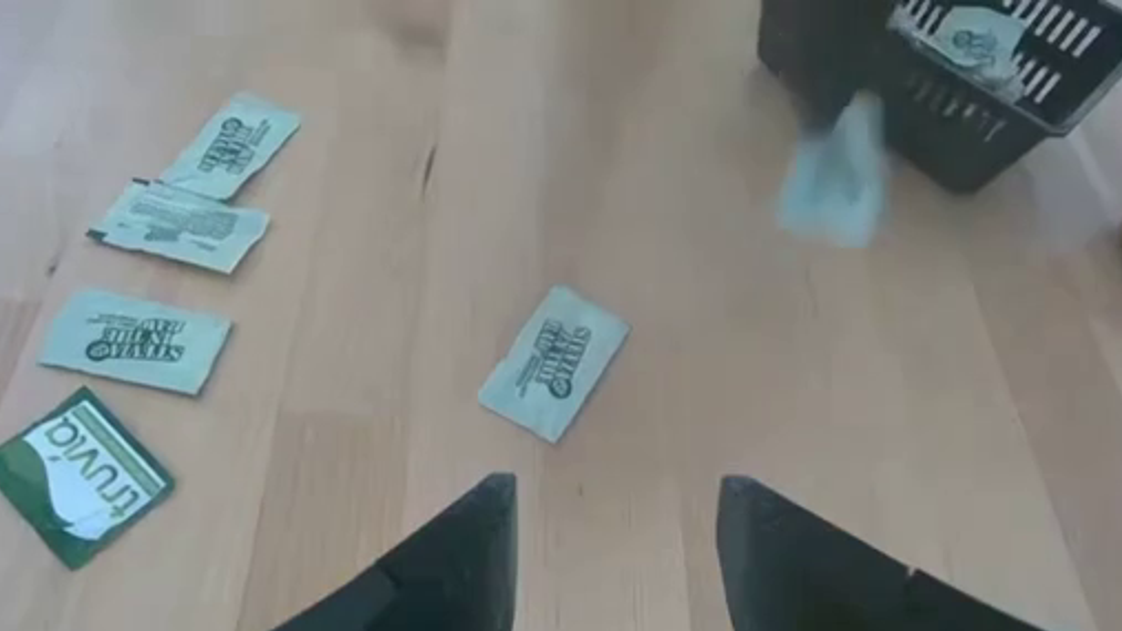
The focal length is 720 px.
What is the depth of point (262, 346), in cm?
26.6
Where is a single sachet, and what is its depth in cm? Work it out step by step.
Location: (554, 359)
Edges: (516, 338), (591, 389)
Size in pixels = √((591 − 516)² + (389 − 338)²) = 91 px
Real size ≈ 3.5 cm
Distance = focal length × real size / size in pixels = 720 × 3.5 / 91 = 27.7 cm
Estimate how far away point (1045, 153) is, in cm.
36.2
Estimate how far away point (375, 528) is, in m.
0.24
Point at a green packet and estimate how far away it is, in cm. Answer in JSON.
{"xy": [76, 470], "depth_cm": 23.5}
